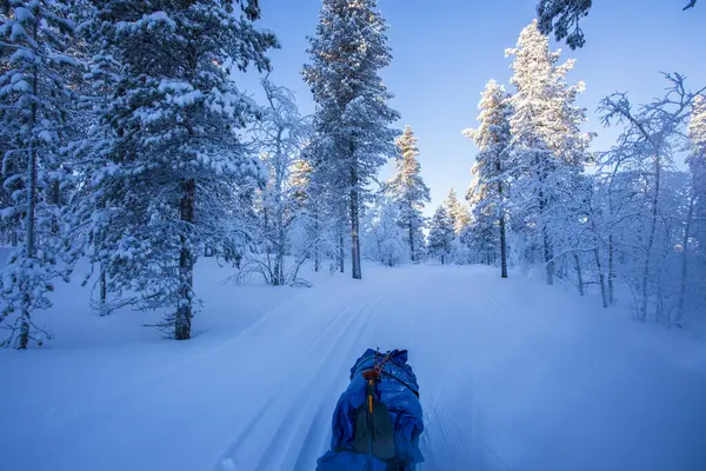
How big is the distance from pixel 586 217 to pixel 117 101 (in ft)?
36.5

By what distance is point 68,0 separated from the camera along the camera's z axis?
5449mm

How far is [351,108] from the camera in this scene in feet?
47.1

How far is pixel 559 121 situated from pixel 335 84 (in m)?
12.0

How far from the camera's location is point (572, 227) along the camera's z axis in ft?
25.7

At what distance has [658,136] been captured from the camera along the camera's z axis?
545cm

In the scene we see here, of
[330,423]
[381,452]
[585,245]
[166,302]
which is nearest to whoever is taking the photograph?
[381,452]

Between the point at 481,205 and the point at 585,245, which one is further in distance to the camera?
the point at 481,205

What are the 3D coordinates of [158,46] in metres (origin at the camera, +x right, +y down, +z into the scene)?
(-3.74, -3.63, 5.44)

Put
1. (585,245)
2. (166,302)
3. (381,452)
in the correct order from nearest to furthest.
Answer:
(381,452), (166,302), (585,245)

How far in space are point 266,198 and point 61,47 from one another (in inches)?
284

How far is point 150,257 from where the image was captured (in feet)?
18.1

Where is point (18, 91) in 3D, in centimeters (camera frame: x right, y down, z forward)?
(-618, -266, 523)

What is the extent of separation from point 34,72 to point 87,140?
149cm

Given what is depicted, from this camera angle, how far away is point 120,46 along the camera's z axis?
5266 mm

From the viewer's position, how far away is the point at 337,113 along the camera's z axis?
15.8 meters

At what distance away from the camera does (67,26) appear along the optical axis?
5578 millimetres

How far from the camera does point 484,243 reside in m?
34.5

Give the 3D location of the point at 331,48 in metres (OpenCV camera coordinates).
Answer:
(-1.17, -10.02, 15.21)

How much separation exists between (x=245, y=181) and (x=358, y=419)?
615 centimetres

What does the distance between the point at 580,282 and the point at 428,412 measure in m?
8.17

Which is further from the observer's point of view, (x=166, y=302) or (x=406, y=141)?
(x=406, y=141)

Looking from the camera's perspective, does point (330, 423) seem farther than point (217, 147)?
No
